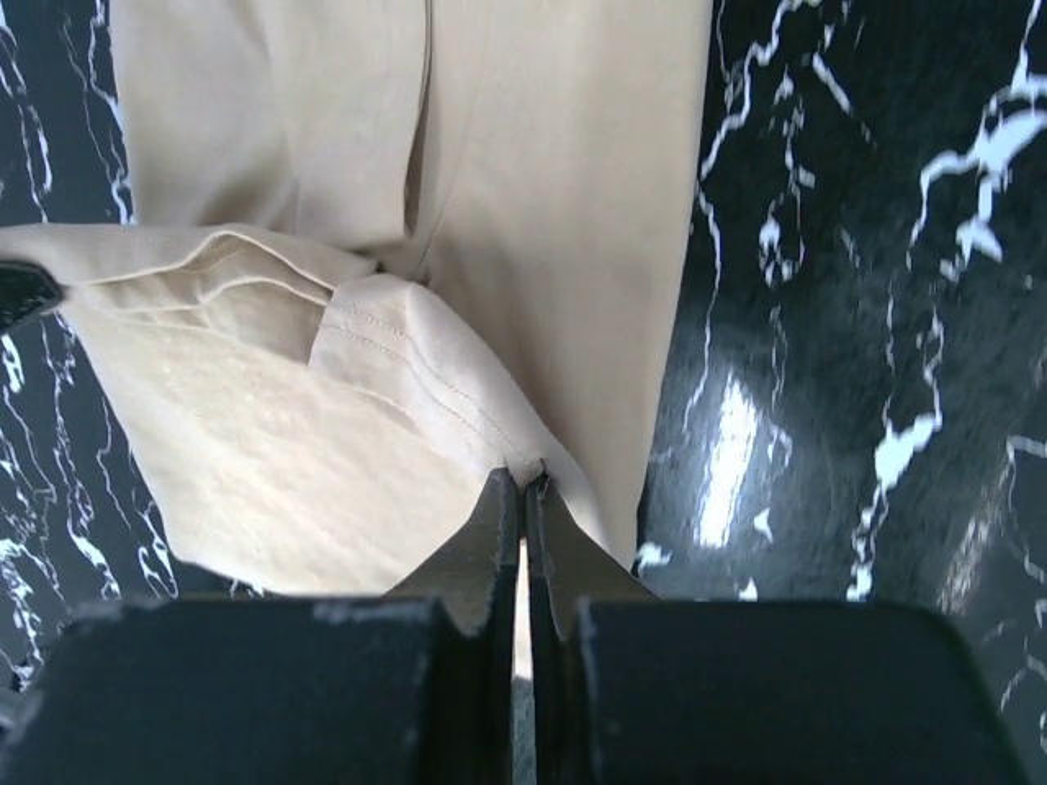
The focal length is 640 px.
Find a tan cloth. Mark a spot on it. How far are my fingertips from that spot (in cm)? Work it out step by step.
Where the fingertips would meet: pixel (522, 483), depth ~ 14.9 cm
Tan cloth: pixel (431, 183), depth ~ 21.9 cm
Forward = object depth - fingertip depth = 21.9 - 14.9 = 7.0 cm
Right of the fingertips ~ -3.2 cm
Down from the fingertips ~ -9.3 cm
Straight-line distance = sqrt(forward**2 + right**2 + down**2) = sqrt(7.0**2 + (-3.2)**2 + (-9.3)**2) = 12.1 cm
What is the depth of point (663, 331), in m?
0.22
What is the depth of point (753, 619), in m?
0.03
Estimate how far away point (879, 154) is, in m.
0.18
